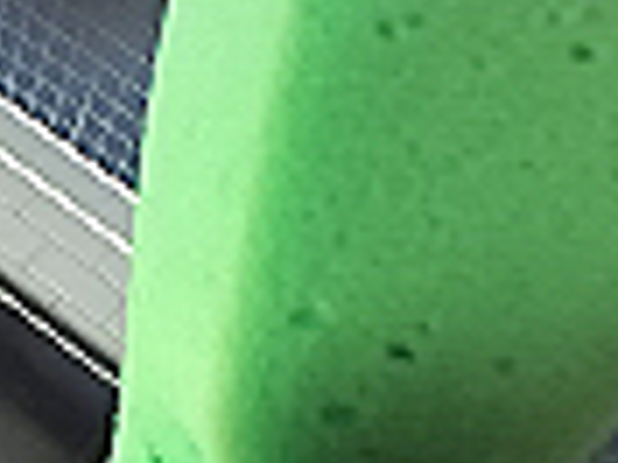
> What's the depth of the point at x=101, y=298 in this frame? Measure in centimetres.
About 94.2 cm from the camera.
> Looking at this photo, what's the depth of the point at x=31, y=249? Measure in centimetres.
The point at x=31, y=249 sits about 93.9 cm away.
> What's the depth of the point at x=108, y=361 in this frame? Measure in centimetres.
The depth is 87.5 cm.
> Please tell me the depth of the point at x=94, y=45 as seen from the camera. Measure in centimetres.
Around 96.2 cm.
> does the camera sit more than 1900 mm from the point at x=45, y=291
no
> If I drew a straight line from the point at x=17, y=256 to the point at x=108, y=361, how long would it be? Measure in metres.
It comes to 0.235 m.
